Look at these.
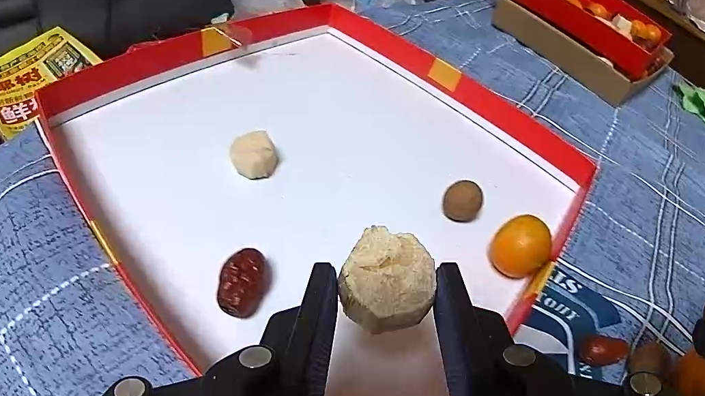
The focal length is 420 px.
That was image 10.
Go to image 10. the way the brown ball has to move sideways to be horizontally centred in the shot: left.
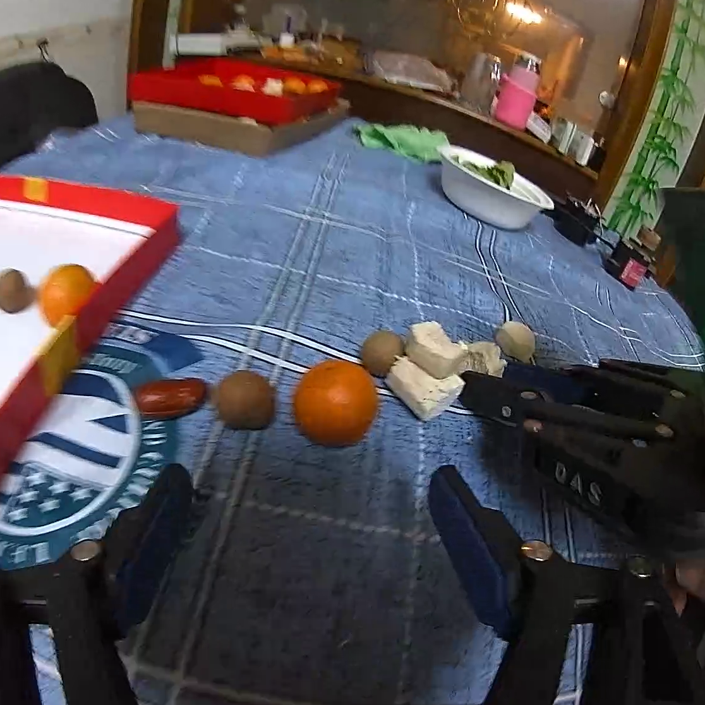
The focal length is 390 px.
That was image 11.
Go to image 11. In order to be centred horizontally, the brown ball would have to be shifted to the right.
